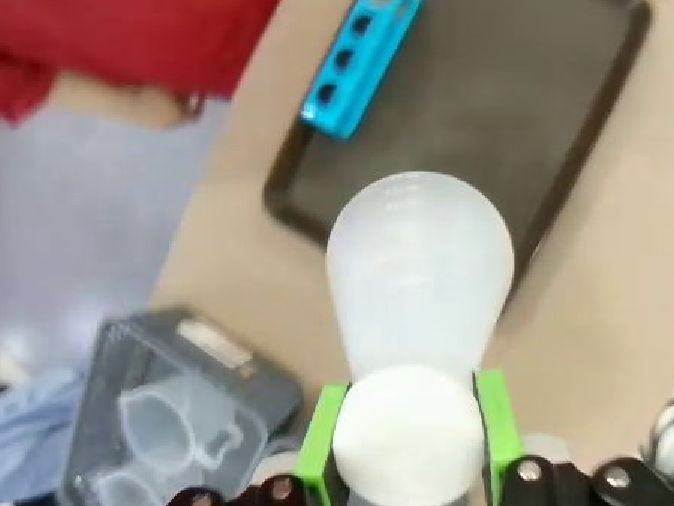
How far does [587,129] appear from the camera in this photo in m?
0.49

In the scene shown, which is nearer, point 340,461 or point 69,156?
point 340,461

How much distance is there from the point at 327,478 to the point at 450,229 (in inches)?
4.47

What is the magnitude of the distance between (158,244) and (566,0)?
153.7 cm

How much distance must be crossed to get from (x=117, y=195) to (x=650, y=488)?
1.91m

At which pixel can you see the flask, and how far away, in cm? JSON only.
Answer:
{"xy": [420, 276], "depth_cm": 17.9}

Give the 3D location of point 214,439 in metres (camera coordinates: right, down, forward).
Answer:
(-0.139, 0.208, 0.578)

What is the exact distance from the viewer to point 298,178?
599 mm

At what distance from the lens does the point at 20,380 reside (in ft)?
6.74

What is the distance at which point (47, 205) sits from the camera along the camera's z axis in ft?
6.26

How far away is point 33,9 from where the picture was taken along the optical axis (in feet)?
1.44

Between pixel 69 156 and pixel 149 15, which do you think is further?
pixel 69 156

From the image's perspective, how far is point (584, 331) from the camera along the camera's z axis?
0.52 metres

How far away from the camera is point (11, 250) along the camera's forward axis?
199.7 cm

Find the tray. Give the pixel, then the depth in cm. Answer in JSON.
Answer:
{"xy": [541, 60], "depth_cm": 50.8}

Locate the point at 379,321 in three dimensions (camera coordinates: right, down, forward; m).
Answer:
(0.013, 0.021, 0.165)

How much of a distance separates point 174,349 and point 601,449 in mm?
478

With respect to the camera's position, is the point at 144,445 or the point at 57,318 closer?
the point at 144,445

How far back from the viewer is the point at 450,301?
0.17 metres
